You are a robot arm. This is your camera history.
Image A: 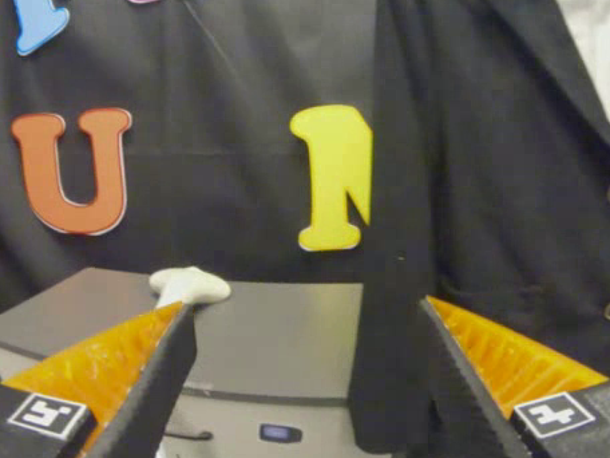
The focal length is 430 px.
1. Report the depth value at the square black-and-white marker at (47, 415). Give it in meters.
0.074 m.
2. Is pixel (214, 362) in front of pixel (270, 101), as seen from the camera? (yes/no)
Yes.
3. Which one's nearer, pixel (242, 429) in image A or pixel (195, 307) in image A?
Pixel (242, 429) in image A.
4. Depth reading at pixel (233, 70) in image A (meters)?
0.710 m.
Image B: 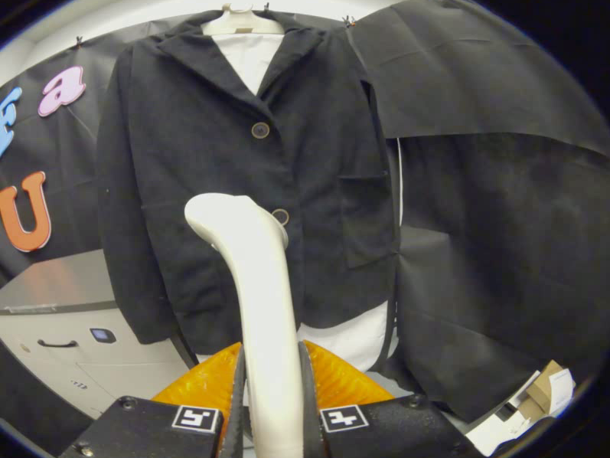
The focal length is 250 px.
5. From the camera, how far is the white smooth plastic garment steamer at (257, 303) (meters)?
0.122 m.
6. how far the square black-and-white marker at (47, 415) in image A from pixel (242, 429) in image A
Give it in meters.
0.379 m.
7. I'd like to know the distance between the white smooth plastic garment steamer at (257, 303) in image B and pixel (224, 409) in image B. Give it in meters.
0.066 m.
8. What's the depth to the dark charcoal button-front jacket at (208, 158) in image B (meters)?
0.251 m.
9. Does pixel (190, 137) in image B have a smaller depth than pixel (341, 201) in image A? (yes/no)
Yes.
